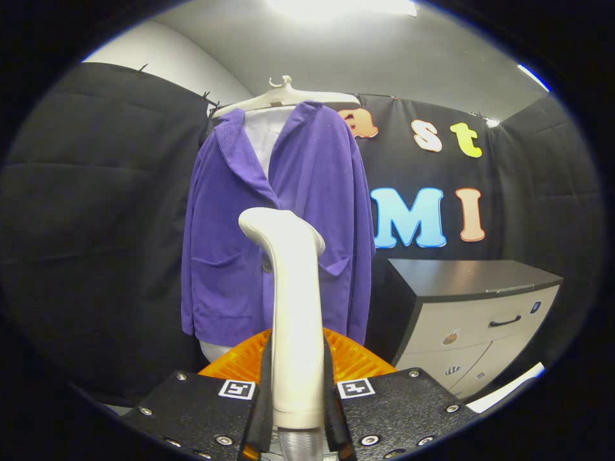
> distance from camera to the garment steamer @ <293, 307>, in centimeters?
11.5 centimeters
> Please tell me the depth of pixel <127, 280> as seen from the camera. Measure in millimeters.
597 millimeters
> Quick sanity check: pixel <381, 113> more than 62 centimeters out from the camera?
yes
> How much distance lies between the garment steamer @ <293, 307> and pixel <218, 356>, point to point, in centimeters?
40.6 centimeters
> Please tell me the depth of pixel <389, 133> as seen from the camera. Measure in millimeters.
917 millimeters
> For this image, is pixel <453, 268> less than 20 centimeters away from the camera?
no
